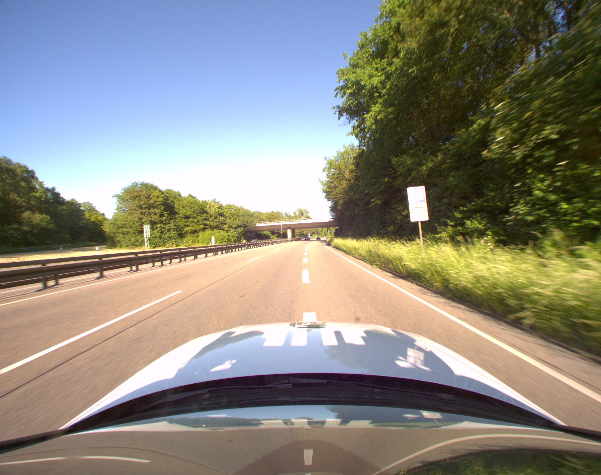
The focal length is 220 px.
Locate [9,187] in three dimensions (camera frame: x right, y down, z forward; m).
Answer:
(-69.49, -11.34, 52.87)

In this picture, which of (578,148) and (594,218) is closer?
(594,218)

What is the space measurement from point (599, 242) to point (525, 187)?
300cm

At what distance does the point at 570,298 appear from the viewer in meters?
3.17

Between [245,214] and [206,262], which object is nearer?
[206,262]

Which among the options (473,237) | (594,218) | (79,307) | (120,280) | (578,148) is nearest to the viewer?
(79,307)

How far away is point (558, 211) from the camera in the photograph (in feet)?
19.4

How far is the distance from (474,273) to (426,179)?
34.6ft

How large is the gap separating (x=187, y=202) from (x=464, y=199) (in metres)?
70.3

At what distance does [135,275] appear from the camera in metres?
9.22

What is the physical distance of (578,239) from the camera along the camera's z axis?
221 inches

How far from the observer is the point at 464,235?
9977 millimetres

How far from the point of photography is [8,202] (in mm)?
51862

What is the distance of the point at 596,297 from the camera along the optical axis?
2.84 m

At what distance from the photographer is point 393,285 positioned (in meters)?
6.89

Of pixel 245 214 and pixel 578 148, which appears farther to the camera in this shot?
pixel 245 214

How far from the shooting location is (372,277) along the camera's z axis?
8364mm

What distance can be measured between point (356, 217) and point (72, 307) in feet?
105

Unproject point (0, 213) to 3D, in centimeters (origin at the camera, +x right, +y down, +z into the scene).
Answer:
(-7008, -517, 5186)

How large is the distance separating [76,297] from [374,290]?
786 cm

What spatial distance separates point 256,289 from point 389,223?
16071 mm

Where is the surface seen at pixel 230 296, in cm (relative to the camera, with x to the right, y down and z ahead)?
(-196, 158, 592)

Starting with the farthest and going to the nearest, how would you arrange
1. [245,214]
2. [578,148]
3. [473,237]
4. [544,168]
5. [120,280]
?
[245,214] > [473,237] > [120,280] > [544,168] > [578,148]
